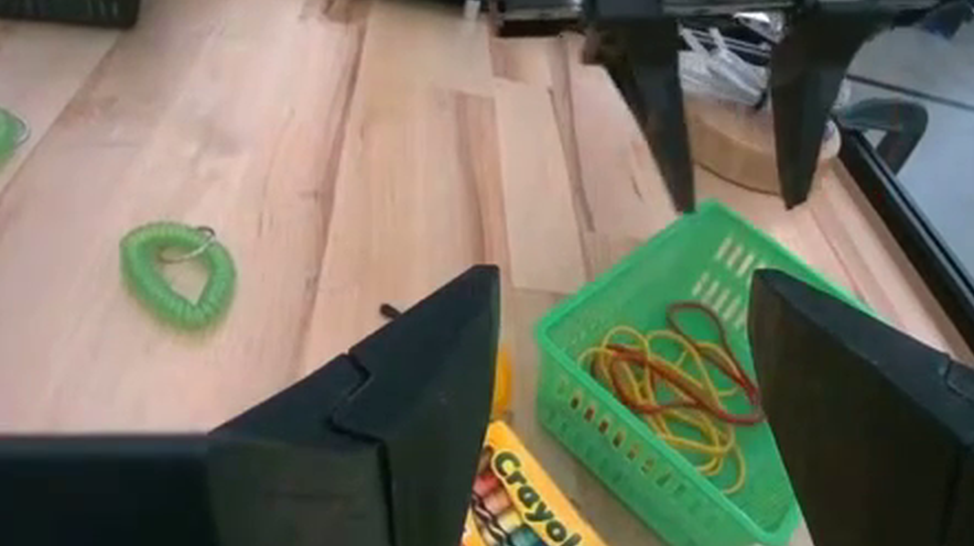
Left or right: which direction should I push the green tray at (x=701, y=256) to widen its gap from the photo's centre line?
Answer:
Right.
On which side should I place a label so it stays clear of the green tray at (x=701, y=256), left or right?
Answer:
Left.
